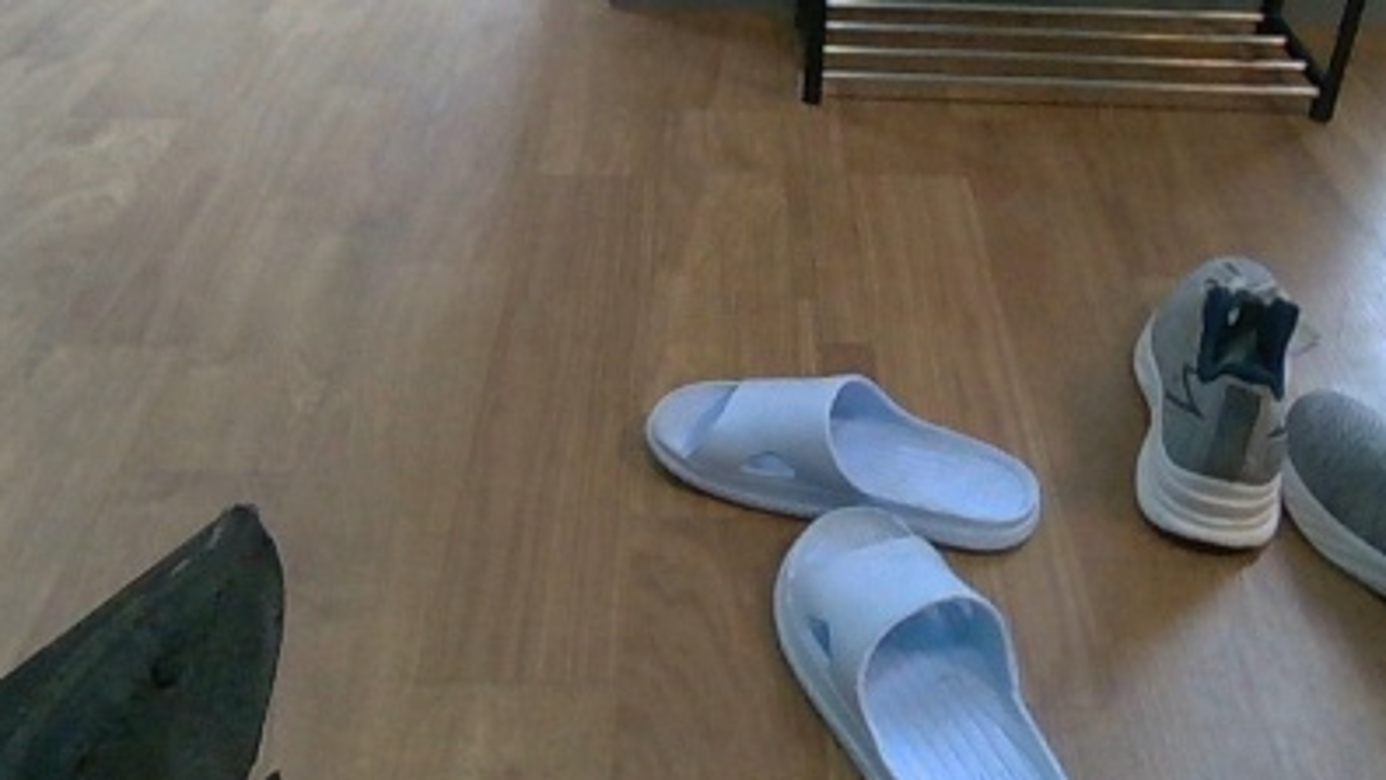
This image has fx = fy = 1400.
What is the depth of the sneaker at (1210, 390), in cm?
88.1
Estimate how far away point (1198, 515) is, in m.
0.824
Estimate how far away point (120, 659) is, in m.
0.081
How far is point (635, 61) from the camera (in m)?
1.381
